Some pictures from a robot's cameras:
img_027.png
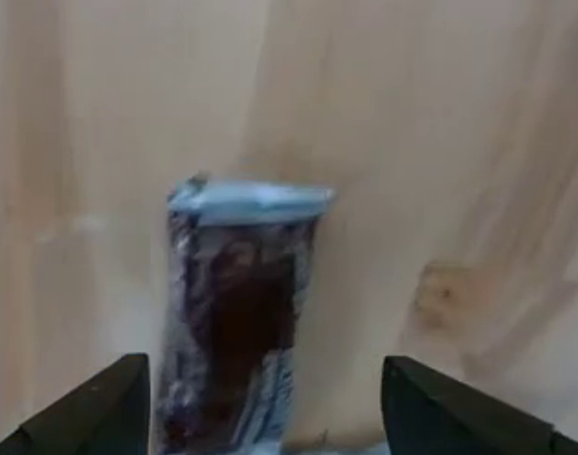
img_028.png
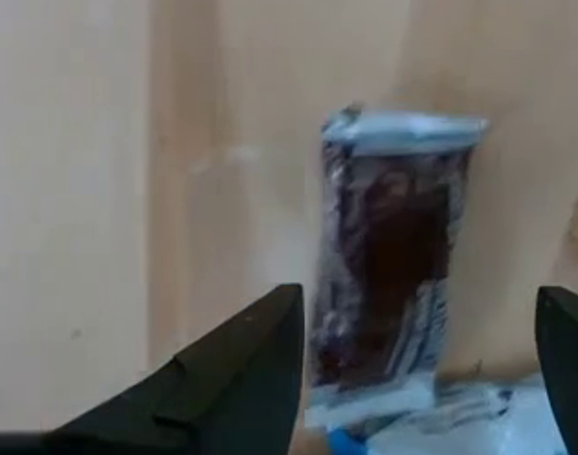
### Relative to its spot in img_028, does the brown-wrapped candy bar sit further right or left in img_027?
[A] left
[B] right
[A]

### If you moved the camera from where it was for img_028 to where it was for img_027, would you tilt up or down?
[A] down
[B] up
[B]

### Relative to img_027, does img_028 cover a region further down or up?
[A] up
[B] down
[B]

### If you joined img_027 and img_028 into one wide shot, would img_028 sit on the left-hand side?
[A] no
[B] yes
[B]

